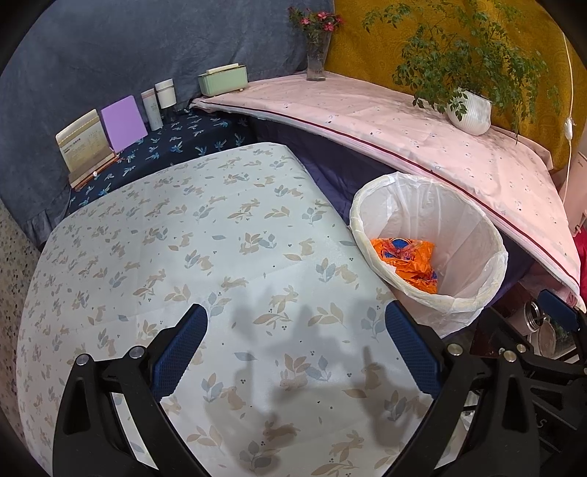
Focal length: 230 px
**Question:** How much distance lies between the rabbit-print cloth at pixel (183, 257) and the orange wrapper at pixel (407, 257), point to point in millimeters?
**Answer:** 401 millimetres

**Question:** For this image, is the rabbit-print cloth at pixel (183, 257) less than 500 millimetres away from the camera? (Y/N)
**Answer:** Y

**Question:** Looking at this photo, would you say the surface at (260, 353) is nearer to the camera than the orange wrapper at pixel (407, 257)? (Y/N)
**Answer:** Y

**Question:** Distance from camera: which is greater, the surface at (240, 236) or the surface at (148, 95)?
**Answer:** the surface at (148, 95)

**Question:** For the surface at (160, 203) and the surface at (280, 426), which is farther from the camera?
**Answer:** the surface at (160, 203)

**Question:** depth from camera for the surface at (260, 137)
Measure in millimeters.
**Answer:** 819 millimetres

